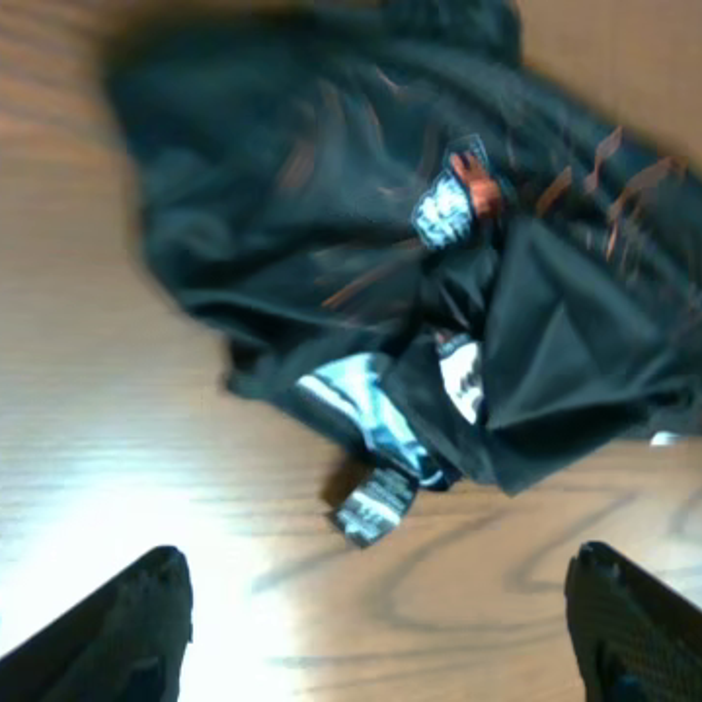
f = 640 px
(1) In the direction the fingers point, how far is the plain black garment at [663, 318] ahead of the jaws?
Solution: 29.3 cm
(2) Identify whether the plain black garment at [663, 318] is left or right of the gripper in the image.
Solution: Right
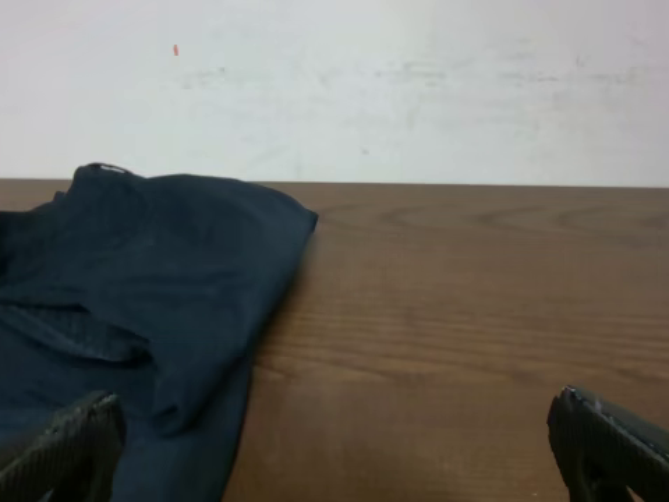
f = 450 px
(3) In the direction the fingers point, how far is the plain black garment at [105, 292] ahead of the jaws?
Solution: 15.4 cm
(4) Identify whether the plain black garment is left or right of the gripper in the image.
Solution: Left
